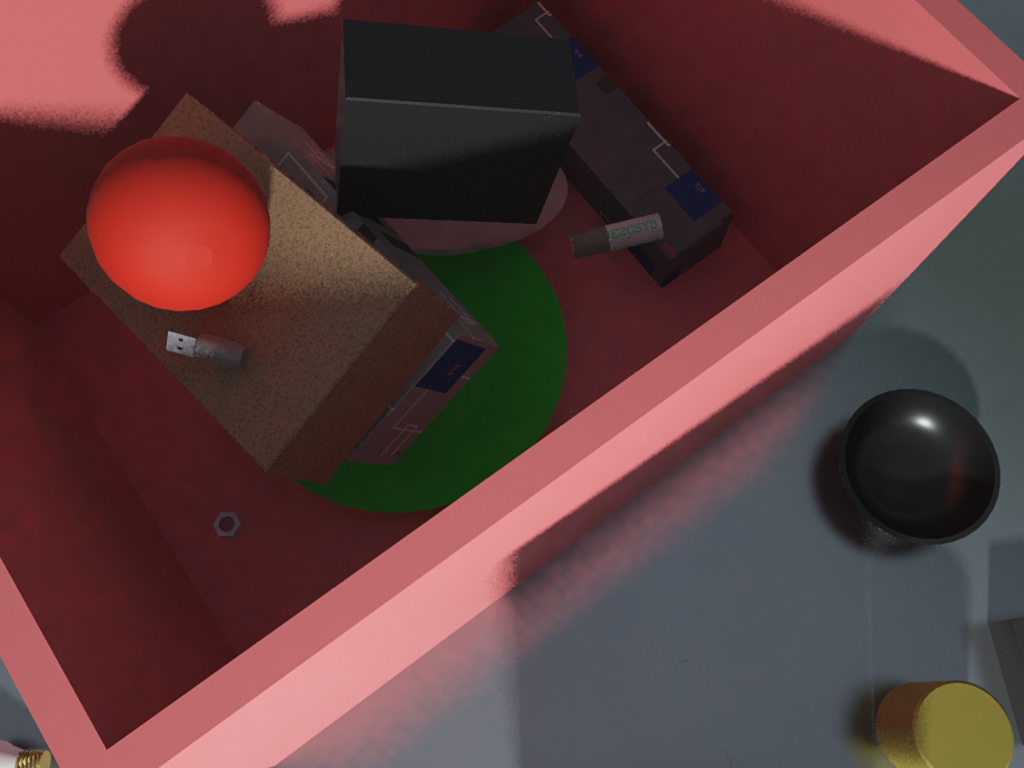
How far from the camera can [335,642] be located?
0.278 meters

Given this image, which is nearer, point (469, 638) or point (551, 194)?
point (469, 638)

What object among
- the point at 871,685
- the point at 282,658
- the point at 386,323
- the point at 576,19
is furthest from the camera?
the point at 576,19

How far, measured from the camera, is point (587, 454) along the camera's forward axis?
0.960ft

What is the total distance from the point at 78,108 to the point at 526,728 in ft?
1.226

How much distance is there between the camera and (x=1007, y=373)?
536 mm

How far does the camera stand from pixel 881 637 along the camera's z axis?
1.601 ft

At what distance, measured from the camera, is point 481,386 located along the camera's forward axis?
0.525 m

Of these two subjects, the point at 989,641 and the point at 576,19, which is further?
the point at 576,19

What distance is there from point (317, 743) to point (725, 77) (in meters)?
0.403

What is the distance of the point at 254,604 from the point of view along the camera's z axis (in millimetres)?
489

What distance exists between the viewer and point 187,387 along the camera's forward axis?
0.381 meters

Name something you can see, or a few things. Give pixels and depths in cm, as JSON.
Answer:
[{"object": "bowl", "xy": [919, 467], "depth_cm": 51.4}, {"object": "box", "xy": [450, 122], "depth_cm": 38.0}]

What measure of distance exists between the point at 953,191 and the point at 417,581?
0.754 feet

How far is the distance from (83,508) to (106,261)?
11.9cm

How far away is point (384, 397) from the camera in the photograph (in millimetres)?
394

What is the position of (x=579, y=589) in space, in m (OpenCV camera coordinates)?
(0.036, 0.110, 0.495)

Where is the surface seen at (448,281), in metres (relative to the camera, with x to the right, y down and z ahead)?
(-0.038, -0.061, 0.545)
